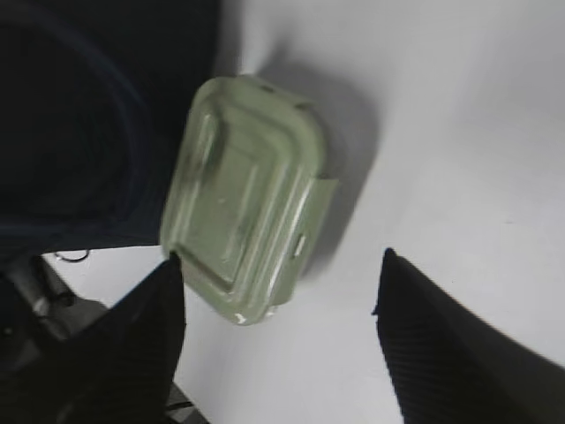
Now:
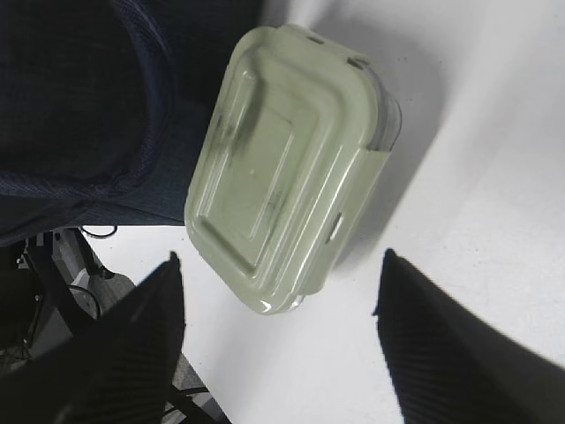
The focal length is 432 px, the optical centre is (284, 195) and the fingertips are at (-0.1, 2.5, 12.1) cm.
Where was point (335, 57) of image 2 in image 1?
[285, 104]
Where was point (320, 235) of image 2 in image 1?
[287, 253]
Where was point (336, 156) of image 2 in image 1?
[294, 185]
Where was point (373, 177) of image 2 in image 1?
[326, 202]
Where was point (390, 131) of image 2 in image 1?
[336, 160]
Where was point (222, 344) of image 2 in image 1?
[202, 356]
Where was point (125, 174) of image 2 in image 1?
[113, 209]
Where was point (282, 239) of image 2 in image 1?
[253, 258]
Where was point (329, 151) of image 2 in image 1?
[288, 181]
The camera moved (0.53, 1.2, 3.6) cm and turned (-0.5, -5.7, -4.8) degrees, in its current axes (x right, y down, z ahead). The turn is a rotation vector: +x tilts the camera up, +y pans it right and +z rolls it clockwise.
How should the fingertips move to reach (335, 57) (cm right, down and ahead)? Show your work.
Same point in image 1: (285, 104)
Lens distortion: small
With the camera's turn undone = (285, 104) rotated by (0.5, 5.7, 4.8) degrees = (336, 102)
Parallax in y = 102 - 57 = 45 px
Pixels from centre = 102 - 195 = -93 px
Depth = (focal length · move down - pixels from centre · move ahead) / parallax = (432 · 1.2 - (-93) · 3.6) / 45 = (518.4 - (-334.8)) / 45 = 853.2 / 45 = 19.0 cm
Right of the camera = (x - centre x) · depth / focal length = (335 - 284) · 19.0 / 432 = 2.2 cm
Down from the camera = (y - centre y) · depth / focal length = (57 - 195) · 19.0 / 432 = -6.1 cm
Offset = (right, down, depth) - fingertips = (2.2, -6.1, 19.0) - (-0.1, 2.5, 12.1) = (2.3, -8.6, 6.9) cm
Between the fingers? no
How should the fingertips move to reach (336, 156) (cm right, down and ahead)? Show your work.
Same point in image 1: (294, 185)
Lens distortion: small
With the camera's turn undone = (294, 185) rotated by (0.5, 5.7, 4.8) degrees = (338, 184)
Parallax in y = 184 - 156 = 28 px
Pixels from centre = 184 - 195 = -11 px
Depth = (focal length · move down - pixels from centre · move ahead) / parallax = (432 · 1.2 - (-11) · 3.6) / 28 = (518.4 - (-39.6)) / 28 = 558 / 28 = 19.9 cm
Right of the camera = (x - centre x) · depth / focal length = (336 - 284) · 19.9 / 432 = 2.4 cm
Down from the camera = (y - centre y) · depth / focal length = (156 - 195) · 19.9 / 432 = -1.8 cm
Offset = (right, down, depth) - fingertips = (2.4, -1.8, 19.9) - (-0.1, 2.5, 12.1) = (2.5, -4.3, 7.8) cm
Between the fingers? no
